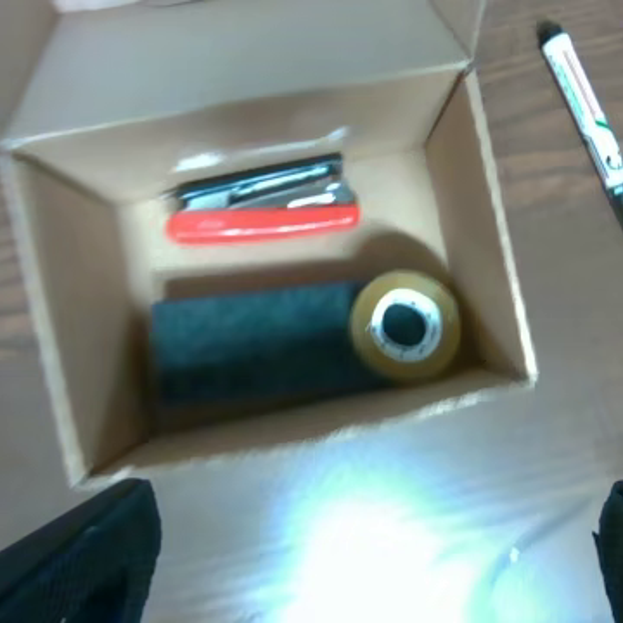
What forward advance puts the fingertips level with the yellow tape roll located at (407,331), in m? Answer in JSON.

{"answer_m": 0.185}

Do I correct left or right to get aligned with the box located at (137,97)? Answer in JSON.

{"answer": "left"}

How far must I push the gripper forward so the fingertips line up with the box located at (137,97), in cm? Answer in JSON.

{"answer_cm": 17.5}

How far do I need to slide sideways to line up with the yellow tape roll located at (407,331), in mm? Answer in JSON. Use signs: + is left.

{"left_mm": -17}

